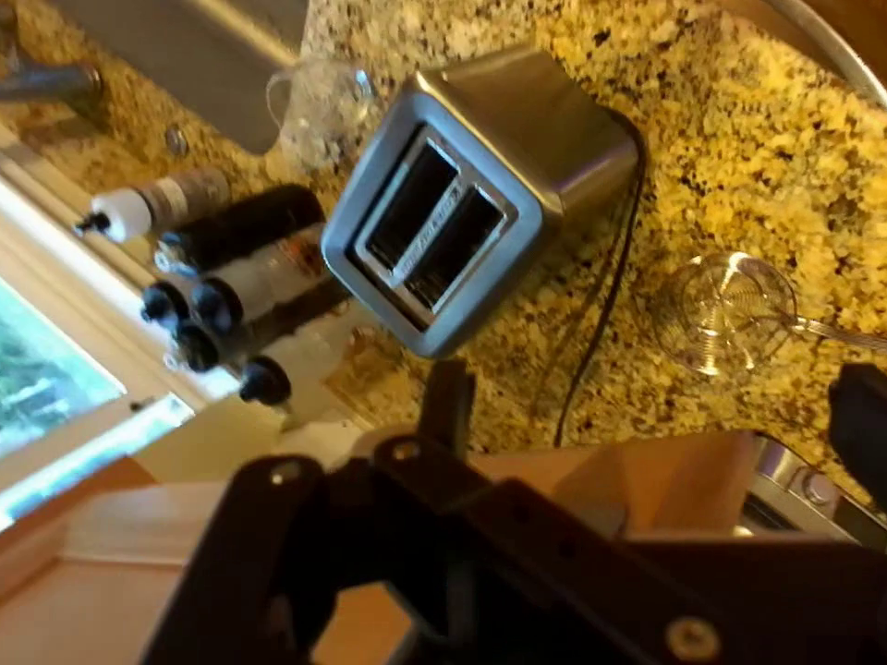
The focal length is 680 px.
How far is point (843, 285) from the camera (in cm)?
66.1
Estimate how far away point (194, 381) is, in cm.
92.5
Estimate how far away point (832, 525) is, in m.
0.711
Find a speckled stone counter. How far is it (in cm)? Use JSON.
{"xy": [762, 158], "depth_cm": 64.4}
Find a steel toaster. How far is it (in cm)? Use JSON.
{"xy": [494, 158], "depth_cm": 55.6}
